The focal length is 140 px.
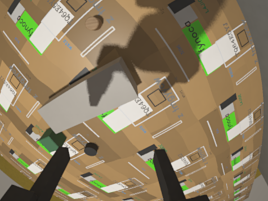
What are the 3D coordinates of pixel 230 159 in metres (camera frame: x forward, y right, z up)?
(0.333, 0.308, -0.179)

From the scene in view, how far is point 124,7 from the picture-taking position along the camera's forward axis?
0.550ft

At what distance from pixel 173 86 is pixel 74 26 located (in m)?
0.187

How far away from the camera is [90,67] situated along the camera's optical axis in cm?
20.8

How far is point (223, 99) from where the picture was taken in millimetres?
238

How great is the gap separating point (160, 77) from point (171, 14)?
0.331 feet

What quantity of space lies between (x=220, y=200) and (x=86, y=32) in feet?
3.027

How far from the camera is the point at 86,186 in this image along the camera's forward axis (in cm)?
38.3

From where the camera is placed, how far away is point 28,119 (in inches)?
9.99

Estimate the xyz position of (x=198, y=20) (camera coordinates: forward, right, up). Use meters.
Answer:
(0.176, 0.103, 0.122)

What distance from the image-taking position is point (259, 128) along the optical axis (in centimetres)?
28.2

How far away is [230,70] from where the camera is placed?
211 mm

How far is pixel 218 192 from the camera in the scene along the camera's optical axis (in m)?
0.454

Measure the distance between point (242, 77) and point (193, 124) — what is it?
14.2 cm

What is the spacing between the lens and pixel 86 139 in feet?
0.913

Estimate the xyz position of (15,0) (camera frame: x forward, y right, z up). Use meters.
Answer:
(0.136, -0.208, 0.189)

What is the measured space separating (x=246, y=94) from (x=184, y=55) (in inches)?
7.02

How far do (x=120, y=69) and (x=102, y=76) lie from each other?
24 millimetres
